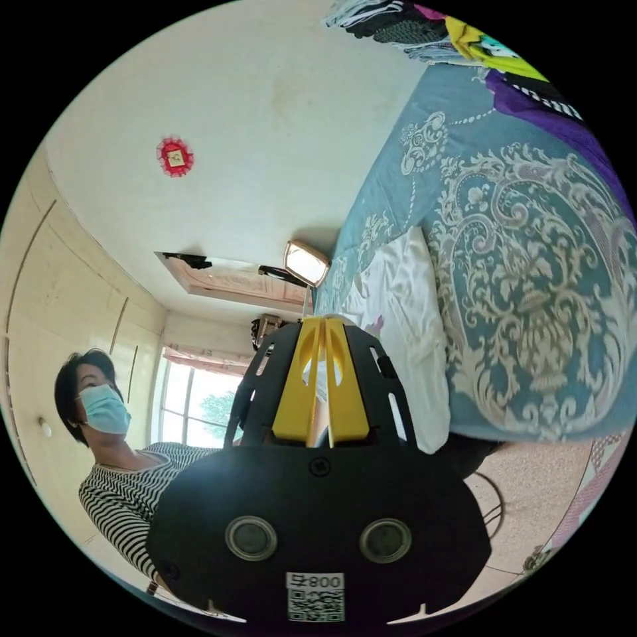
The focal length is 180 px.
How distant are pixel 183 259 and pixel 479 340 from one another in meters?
2.451

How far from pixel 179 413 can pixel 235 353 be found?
2.154 metres

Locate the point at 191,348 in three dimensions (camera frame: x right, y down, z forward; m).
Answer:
(-2.848, 0.571, 3.482)

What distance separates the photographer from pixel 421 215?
39.9 centimetres

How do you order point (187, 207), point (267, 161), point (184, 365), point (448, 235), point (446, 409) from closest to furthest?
point (446, 409) → point (448, 235) → point (267, 161) → point (187, 207) → point (184, 365)

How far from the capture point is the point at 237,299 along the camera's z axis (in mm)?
2861

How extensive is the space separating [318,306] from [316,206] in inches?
34.75

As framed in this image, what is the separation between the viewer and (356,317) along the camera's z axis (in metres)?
0.753

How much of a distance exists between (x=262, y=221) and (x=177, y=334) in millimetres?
3701

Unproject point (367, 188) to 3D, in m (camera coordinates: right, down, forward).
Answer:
(0.248, -0.711, 0.816)

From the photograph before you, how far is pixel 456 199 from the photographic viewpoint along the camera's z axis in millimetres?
279

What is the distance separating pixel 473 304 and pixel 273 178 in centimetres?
122.4

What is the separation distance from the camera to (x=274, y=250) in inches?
64.56

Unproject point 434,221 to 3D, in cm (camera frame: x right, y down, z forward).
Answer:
(27.2, -24.2, 35.4)

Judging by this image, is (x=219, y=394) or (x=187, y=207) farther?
(x=219, y=394)

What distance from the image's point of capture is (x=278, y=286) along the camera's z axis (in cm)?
249.1

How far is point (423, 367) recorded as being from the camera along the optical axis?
32.5 centimetres

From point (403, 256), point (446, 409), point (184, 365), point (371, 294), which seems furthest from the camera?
point (184, 365)

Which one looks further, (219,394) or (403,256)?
(219,394)

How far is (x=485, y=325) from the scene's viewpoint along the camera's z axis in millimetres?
215

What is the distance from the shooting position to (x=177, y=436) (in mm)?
3153

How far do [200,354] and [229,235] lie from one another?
3064 millimetres

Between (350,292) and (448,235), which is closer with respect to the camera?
(448,235)
